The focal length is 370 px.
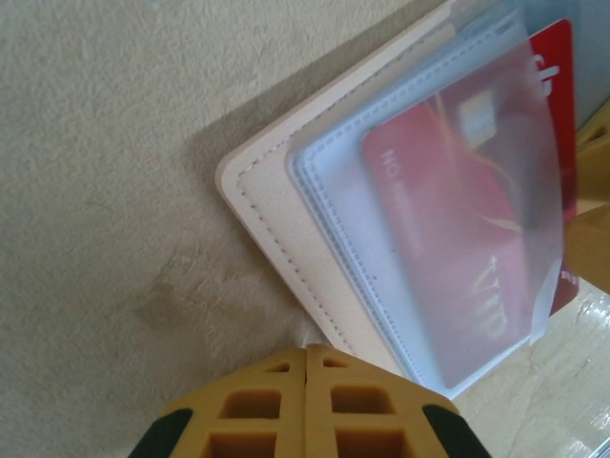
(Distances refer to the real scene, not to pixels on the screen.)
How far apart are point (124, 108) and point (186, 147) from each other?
1.2cm

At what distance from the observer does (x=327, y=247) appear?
81 mm

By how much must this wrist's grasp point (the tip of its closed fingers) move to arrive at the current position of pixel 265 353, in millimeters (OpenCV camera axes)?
(-10, -3, -3)

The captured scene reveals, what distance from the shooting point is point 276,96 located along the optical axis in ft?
0.231

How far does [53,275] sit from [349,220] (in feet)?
0.186

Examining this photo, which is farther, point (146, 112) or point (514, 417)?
point (514, 417)

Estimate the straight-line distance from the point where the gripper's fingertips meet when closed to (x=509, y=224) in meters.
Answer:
0.063

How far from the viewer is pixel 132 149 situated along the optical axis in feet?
0.208

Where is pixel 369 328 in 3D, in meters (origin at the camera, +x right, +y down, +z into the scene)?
(0.017, 0.026, 0.094)

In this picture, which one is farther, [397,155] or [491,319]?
[491,319]

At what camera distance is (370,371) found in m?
0.076

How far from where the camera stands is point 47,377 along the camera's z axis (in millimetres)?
71

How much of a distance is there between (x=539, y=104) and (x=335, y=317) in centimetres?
6.8

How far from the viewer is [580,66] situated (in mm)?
96

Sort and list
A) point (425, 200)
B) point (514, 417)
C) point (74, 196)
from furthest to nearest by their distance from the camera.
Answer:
point (514, 417) → point (425, 200) → point (74, 196)

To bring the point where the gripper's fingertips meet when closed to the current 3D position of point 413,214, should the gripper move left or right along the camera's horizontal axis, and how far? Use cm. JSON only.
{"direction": "right", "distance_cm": 2.4}

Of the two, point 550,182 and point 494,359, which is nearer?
point 550,182

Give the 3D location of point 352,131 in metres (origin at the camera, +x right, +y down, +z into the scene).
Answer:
(0.010, -0.018, 0.072)

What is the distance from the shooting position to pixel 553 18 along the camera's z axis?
0.279ft

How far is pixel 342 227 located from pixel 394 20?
0.043 metres

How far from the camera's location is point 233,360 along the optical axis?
8.8 cm

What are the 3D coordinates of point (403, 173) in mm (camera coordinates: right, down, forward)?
(22, -11, 79)

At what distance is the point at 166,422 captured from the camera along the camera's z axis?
0.200 ft

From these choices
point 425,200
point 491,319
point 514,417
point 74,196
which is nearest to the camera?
point 74,196

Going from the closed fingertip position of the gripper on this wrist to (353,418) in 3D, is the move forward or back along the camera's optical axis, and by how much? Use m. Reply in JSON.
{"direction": "back", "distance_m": 0.033}
